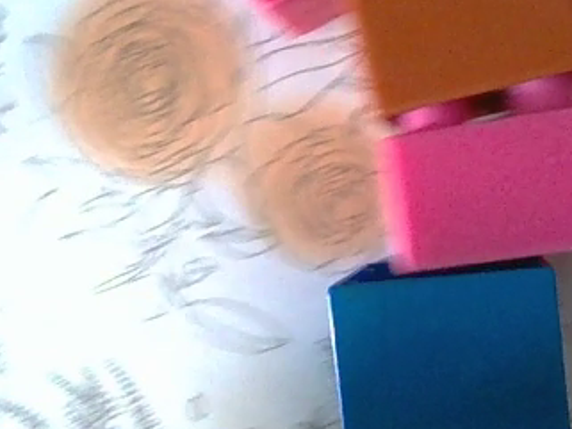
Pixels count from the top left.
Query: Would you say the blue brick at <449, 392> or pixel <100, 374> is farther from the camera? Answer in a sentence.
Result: Of the blue brick at <449, 392> and pixel <100, 374>, the one sitting further away is pixel <100, 374>.
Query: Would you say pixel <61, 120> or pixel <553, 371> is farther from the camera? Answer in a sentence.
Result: Of pixel <61, 120> and pixel <553, 371>, the one sitting further away is pixel <61, 120>.
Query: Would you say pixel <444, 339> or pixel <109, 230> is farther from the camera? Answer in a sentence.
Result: Of pixel <444, 339> and pixel <109, 230>, the one sitting further away is pixel <109, 230>.
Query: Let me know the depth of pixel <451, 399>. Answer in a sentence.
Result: The distance from the camera to pixel <451, 399> comes out to 0.093 m.
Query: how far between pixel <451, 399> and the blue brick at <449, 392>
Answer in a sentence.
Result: Measured point to point, pixel <451, 399> and the blue brick at <449, 392> are 0.001 m apart.
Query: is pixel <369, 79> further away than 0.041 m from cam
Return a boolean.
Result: true
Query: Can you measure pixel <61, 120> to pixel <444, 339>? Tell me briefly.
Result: Pixel <61, 120> and pixel <444, 339> sit about 0.091 m from each other.
